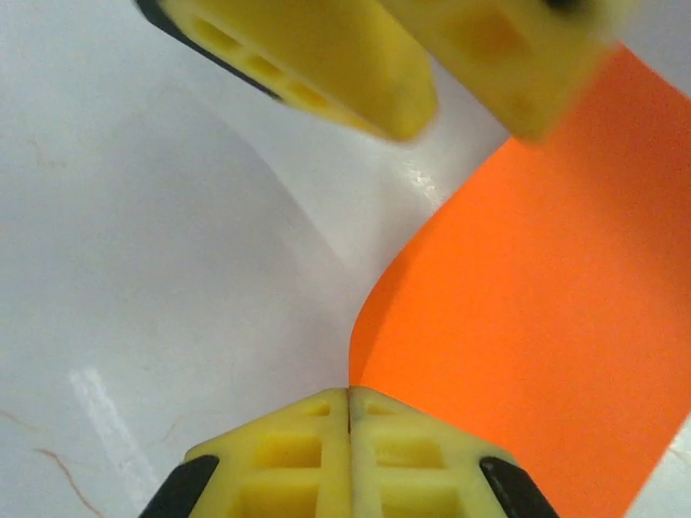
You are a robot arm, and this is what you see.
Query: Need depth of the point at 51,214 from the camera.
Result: Roughly 15.9 cm
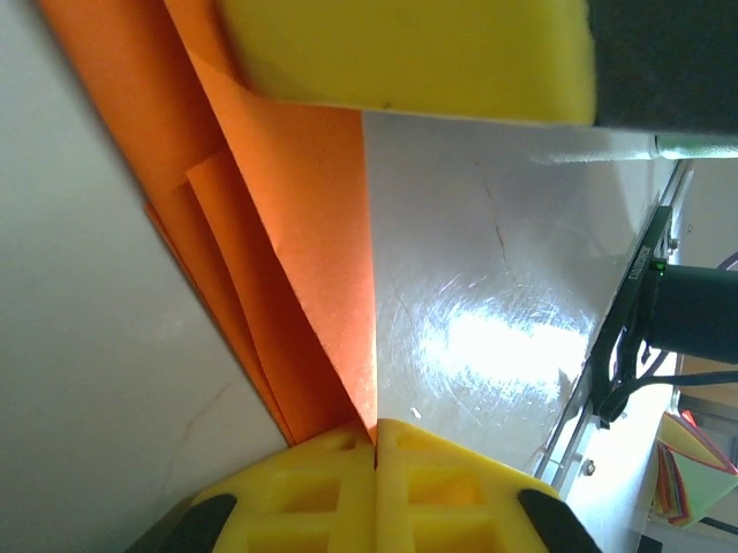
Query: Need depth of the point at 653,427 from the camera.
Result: Roughly 56.0 cm
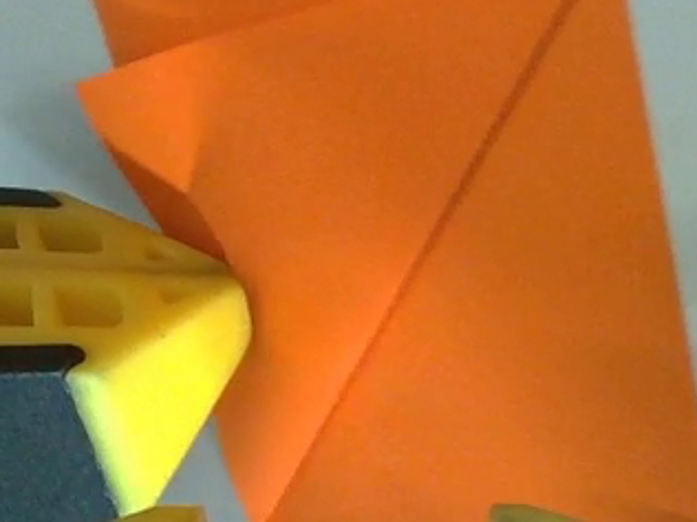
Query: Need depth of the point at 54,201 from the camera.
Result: Roughly 15.4 cm
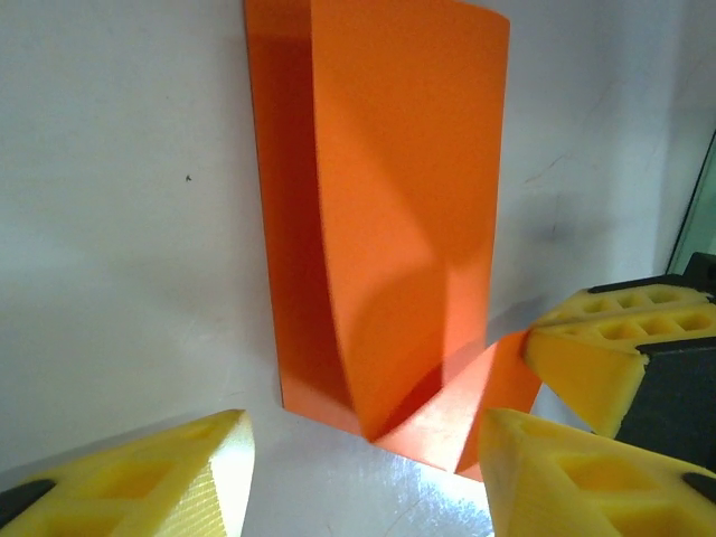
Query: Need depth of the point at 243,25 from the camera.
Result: Roughly 8.8 cm
